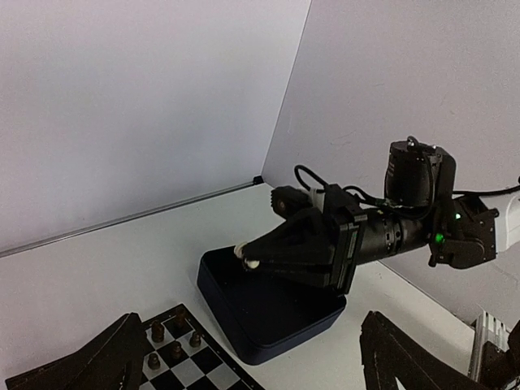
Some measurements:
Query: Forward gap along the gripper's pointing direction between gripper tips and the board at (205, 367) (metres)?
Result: 0.112
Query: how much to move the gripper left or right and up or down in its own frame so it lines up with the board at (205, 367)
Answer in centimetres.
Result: 6.0 to the left, 24.1 down
